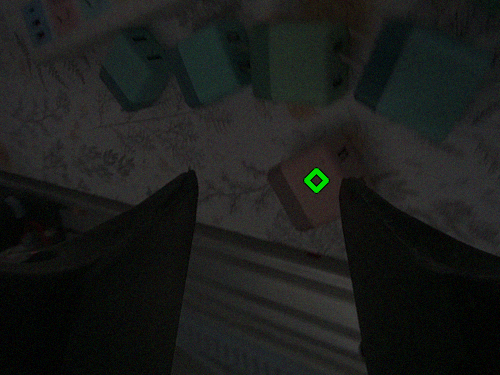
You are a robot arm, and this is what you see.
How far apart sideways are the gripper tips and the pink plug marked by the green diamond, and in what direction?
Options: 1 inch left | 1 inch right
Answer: 1 inch right
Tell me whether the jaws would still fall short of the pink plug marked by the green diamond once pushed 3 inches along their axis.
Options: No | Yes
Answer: No
